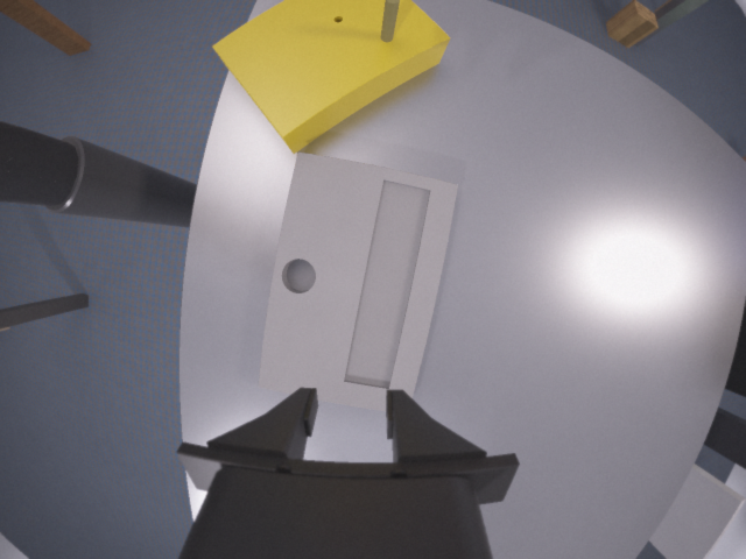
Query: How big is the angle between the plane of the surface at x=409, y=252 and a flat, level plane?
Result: 0 deg.
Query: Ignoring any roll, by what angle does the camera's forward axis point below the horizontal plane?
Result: 84 deg.
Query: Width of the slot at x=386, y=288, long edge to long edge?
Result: 0.04 m.
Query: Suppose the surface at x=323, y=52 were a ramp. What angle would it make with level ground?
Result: 0 deg.
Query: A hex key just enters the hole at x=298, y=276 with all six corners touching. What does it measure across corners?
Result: 0.03 m.
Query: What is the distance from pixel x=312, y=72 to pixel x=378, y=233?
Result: 0.14 m.
